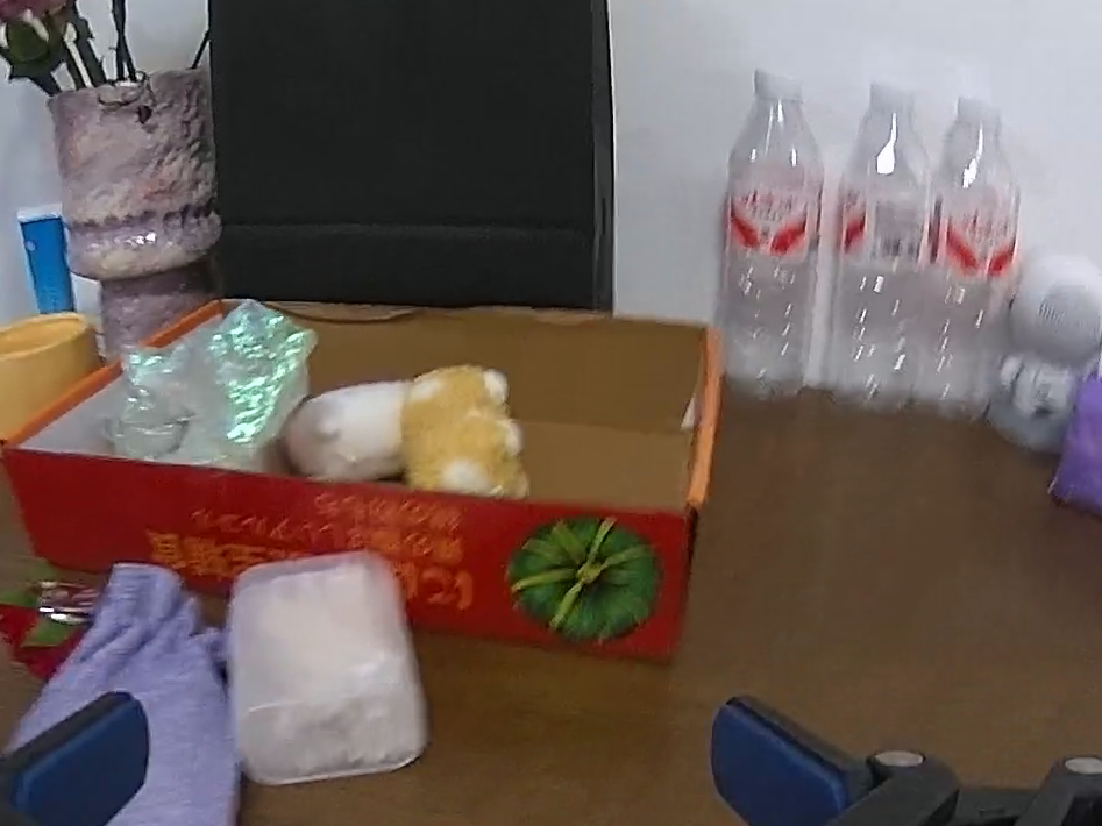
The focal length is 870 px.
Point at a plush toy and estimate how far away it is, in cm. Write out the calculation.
Pixel: (462, 442)
Opposite edges: (402, 431), (519, 431)
Apparent size = 519 - 402 = 117 px
Physical size ≈ 5.9 cm
Depth = focal length · physical size / apparent size = 870 · 5.9 / 117 = 43.9 cm
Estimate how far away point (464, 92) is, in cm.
46.5
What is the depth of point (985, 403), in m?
0.530
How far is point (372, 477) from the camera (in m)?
0.456
